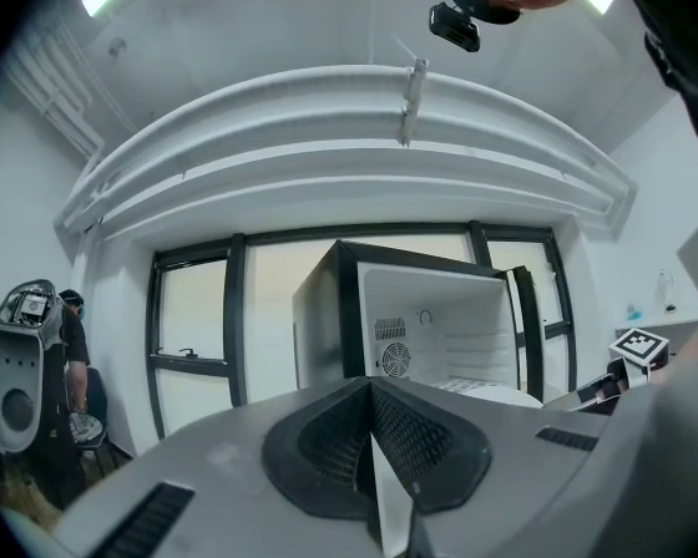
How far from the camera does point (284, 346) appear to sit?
1.09 m

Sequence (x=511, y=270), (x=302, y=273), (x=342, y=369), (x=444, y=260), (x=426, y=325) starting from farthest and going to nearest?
(x=302, y=273)
(x=426, y=325)
(x=511, y=270)
(x=444, y=260)
(x=342, y=369)

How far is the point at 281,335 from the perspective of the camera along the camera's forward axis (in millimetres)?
1109

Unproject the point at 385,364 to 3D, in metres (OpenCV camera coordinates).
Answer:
(0.081, 0.192, 0.393)

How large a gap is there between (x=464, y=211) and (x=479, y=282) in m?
1.02

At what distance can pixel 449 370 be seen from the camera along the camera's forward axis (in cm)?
44.9

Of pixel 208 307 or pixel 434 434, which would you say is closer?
pixel 434 434

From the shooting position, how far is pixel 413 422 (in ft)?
0.22

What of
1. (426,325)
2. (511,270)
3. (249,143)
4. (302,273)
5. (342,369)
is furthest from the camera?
(302,273)

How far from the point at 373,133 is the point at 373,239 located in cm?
64.0

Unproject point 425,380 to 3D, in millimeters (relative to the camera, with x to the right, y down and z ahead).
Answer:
(199, 269, 433)

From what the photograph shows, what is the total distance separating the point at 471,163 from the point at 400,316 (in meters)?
1.11

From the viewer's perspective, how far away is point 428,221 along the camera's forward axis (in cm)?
119.9

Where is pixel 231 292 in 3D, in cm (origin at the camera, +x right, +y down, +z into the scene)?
(-76.0, 7.9, 112.2)

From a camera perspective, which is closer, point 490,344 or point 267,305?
point 490,344

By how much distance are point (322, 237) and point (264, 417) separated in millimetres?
1218

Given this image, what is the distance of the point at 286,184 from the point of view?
3.293 feet

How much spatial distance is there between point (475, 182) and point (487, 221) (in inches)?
13.25

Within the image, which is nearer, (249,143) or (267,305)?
(249,143)

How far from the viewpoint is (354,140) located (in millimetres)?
801

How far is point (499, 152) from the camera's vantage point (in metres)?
0.76

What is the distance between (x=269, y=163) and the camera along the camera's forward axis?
3.055 feet

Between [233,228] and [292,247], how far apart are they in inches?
16.46
